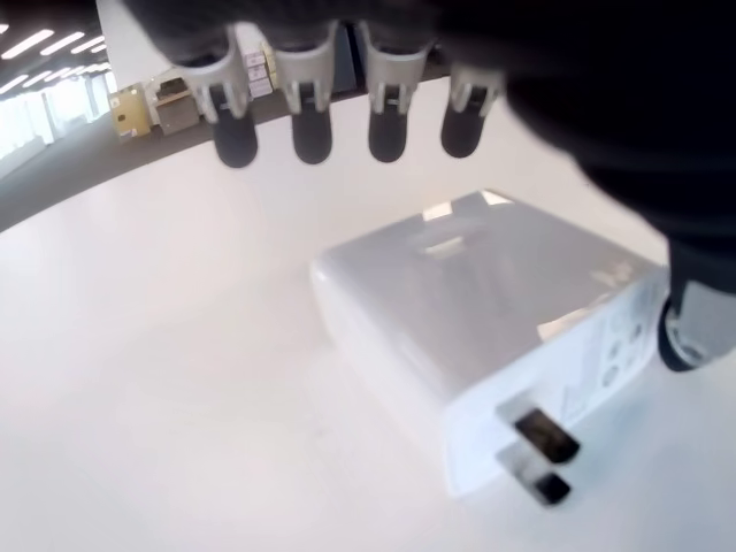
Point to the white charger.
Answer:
(483, 311)

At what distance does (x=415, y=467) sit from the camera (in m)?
0.097
